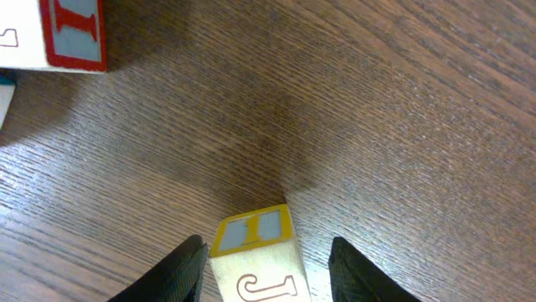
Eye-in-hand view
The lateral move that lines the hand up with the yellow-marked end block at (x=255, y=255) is 0.3 cm left.
